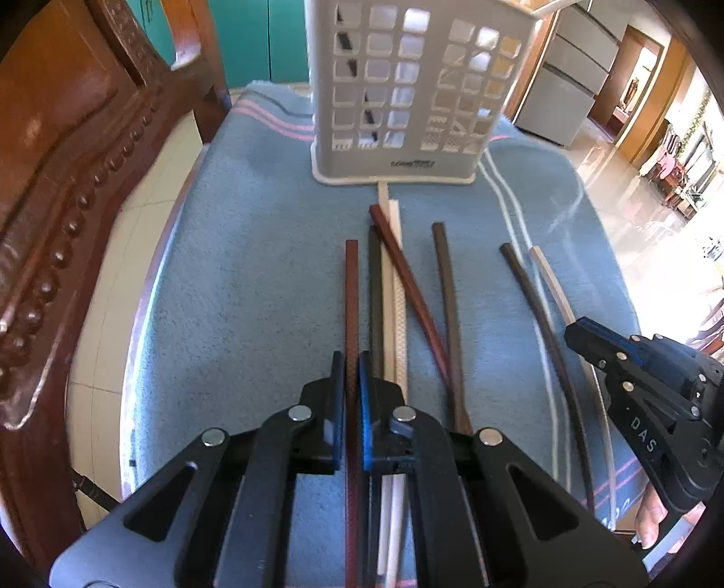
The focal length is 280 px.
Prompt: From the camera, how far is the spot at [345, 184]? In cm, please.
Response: 19.3 cm, roughly.

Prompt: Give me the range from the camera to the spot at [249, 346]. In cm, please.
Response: 12.9 cm or so.

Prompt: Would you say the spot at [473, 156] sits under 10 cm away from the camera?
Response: Nope

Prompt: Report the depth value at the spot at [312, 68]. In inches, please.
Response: The camera is 4.8 in from the spot at [312, 68].

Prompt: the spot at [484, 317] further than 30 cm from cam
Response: Nope

